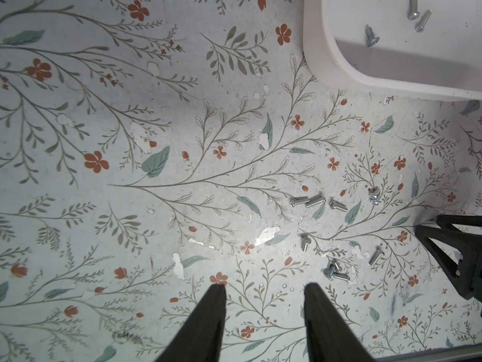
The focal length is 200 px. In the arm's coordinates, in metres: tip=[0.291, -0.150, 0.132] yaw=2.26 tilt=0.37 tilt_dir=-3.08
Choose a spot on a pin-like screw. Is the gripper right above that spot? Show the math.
Pin-like screw: pixel (413, 14)
Where the gripper would land: (242, 208)
Offset right in the picture: about 0.179 m
Offset up in the picture: about 0.187 m
Picture right, in the arm's axes = (cos(yaw), sin(yaw)) = (cos(2.26), sin(2.26)) = (-0.636, 0.772)
Picture up, in the arm's axes = (-sin(yaw), cos(yaw)) = (-0.772, -0.636)
Move = offset right * picture right + offset up * picture up = 0.179 * (-0.636, 0.772) + 0.187 * (-0.772, -0.636) = (-0.258, 0.019) m
Target = tip + move = (0.291, -0.150) + (-0.258, 0.019) = (0.033, -0.131) m
Length of the move = sqrt((-0.258)^2 + 0.019^2) = 0.259 m
Lined up (within 0.02 m)? 0.259 >= 0.02, so no
